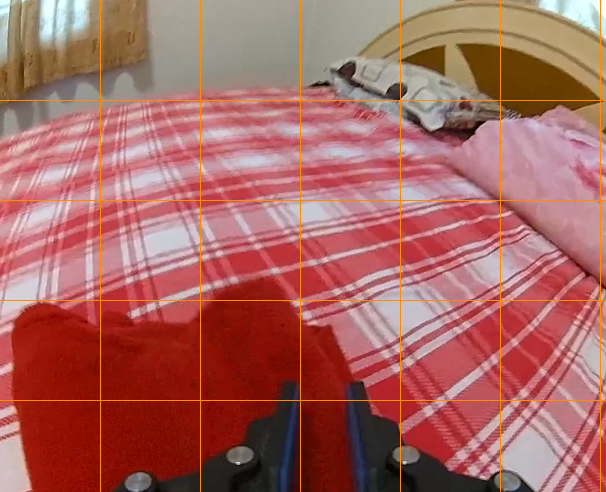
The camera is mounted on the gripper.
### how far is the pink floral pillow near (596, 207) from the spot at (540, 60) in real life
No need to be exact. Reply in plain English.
The real-world distance between the spot at (540, 60) and the pink floral pillow near (596, 207) is approximately 0.64 m.

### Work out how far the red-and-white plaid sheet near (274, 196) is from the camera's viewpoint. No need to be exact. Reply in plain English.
In camera coordinates, the red-and-white plaid sheet near (274, 196) has a depth of 0.41 m.

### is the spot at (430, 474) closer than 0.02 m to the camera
No.

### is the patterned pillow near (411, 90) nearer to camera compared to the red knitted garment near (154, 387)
No.

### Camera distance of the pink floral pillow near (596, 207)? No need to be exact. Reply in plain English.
The range from the camera to the pink floral pillow near (596, 207) is 0.40 m.

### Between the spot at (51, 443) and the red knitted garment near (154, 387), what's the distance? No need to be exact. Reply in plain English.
Measured point to point, the spot at (51, 443) and the red knitted garment near (154, 387) are 0.07 m apart.

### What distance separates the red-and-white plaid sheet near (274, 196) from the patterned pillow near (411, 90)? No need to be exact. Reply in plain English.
Straight-line distance, the red-and-white plaid sheet near (274, 196) to the patterned pillow near (411, 90): 0.66 m.

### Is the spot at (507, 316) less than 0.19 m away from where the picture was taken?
No.

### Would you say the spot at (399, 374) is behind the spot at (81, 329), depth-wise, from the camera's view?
Yes.

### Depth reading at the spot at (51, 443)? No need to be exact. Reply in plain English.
Measured from the camera, the spot at (51, 443) is 0.10 m away.

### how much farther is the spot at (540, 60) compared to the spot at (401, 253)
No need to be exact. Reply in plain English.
The depth offset of the spot at (540, 60) relative to the spot at (401, 253) is 0.37 m.

